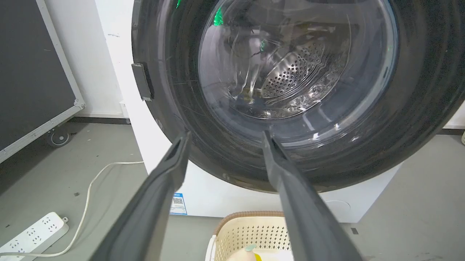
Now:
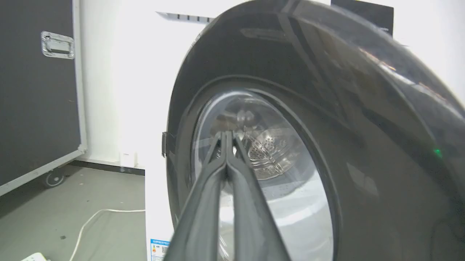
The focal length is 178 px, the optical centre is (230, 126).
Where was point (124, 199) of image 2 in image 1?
[133, 151]
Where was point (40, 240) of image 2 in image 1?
[54, 199]
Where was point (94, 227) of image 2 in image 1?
[106, 181]
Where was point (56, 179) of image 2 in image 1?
[61, 138]
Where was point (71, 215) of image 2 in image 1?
[82, 171]
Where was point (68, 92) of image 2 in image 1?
[39, 39]
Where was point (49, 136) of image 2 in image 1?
[34, 93]
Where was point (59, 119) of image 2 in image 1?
[39, 72]
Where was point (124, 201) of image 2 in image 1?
[133, 153]
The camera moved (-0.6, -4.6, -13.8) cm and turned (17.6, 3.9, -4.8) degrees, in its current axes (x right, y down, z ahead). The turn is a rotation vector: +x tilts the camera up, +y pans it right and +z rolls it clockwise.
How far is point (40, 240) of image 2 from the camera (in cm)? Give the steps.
Same point in image 1: (54, 199)
Lens distortion: too large to triangulate
Estimated depth ≈ 62.3 cm
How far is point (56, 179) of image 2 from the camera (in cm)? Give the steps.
Same point in image 1: (61, 138)
Lens distortion: too large to triangulate
Estimated depth ≈ 92.9 cm
